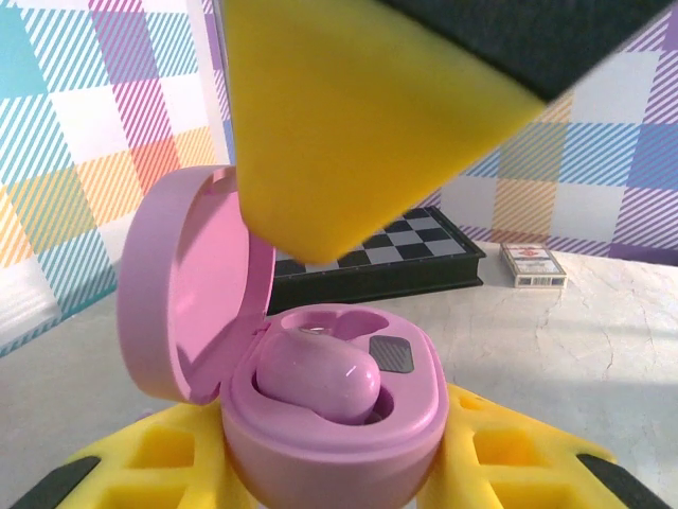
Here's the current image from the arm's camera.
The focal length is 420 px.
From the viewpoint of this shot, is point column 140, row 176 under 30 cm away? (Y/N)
N
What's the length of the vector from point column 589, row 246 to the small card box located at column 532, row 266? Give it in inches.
7.8
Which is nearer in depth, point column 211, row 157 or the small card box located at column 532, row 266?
small card box located at column 532, row 266
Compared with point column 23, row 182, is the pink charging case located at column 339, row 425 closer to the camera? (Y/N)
Y
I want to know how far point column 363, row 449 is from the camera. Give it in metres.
0.058
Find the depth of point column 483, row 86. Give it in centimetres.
3.6
